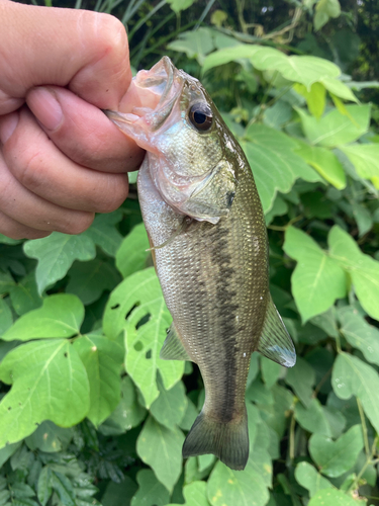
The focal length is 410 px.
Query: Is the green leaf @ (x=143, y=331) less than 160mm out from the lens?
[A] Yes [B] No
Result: B
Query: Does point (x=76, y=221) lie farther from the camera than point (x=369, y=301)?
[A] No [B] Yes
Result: A
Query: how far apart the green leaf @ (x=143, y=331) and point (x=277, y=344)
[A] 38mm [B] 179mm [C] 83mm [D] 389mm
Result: C
